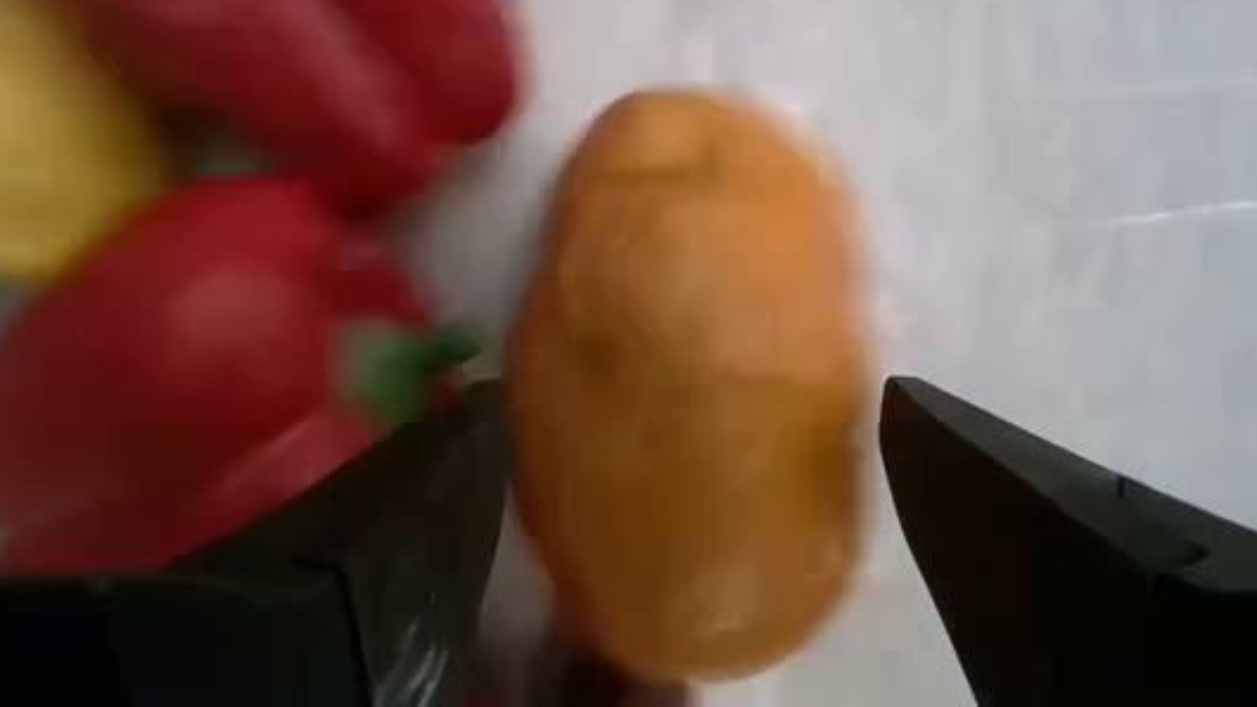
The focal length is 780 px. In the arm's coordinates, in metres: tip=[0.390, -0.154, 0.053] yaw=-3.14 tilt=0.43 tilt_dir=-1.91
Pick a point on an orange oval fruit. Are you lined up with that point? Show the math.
Orange oval fruit: pixel (684, 411)
Spot straight below the gripper: (693, 417)
Offset right in the image ≈ -0.001 m
Offset up in the image ≈ 0.001 m
Image right, in the arm's axes = (cos(yaw), sin(yaw)) = (cos(-3.14), sin(-3.14)) = (-1.000, -0.002)
Image up, in the arm's axes = (-sin(yaw), cos(yaw)) = (0.002, -1.000)
Move = offset right · image right + offset up · image up = -0.001 · (-1.000, -0.002) + 0.001 · (0.002, -1.000) = (0.001, -0.001) m
Target = tip + move = (0.390, -0.154) + (0.001, -0.001) = (0.391, -0.155) m
Distance to move = √(0.001² + (-0.001)²) = 0.001 m
Lined up (within 0.02 m)? 0.001 < 0.02, so yes
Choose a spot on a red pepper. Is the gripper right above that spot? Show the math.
Red pepper: pixel (176, 387)
Spot straight below the gripper: (693, 417)
Offset right in the image ≈ -0.067 m
Offset up in the image ≈ 0.005 m
Image right, in the arm's axes = (cos(yaw), sin(yaw)) = (cos(-3.14), sin(-3.14)) = (-1.000, -0.002)
Image up, in the arm's axes = (-sin(yaw), cos(yaw)) = (0.002, -1.000)
Move = offset right · image right + offset up · image up = -0.067 · (-1.000, -0.002) + 0.005 · (0.002, -1.000) = (0.067, -0.005) m
Target = tip + move = (0.390, -0.154) + (0.067, -0.005) = (0.457, -0.159) m
Distance to move = √(0.067² + (-0.005)²) = 0.067 m
Lined up (within 0.02 m)? 0.067 ≥ 0.02, so no
